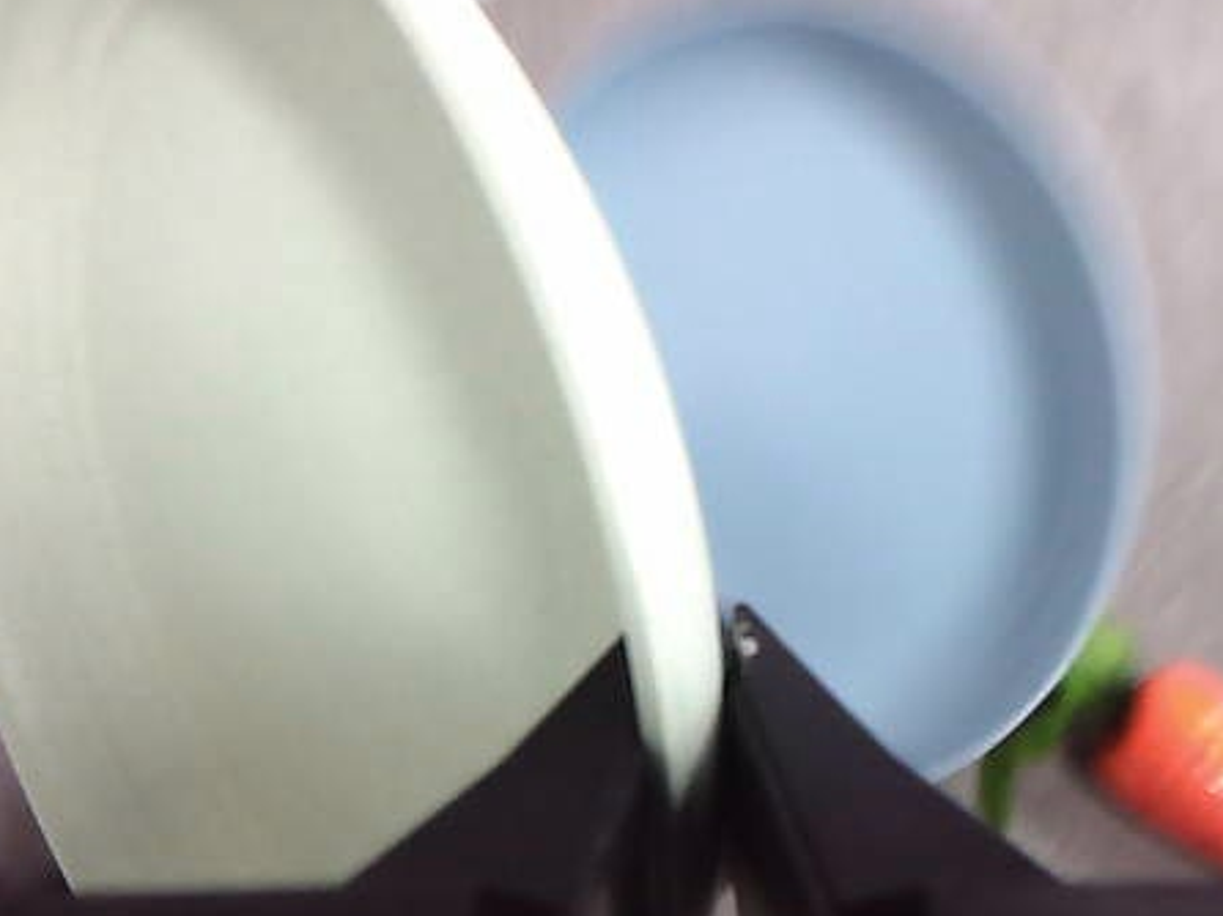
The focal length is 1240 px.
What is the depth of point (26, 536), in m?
0.21
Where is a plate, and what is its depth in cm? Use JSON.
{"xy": [892, 297], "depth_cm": 31.8}
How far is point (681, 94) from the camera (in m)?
0.34
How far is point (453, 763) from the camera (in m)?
0.17
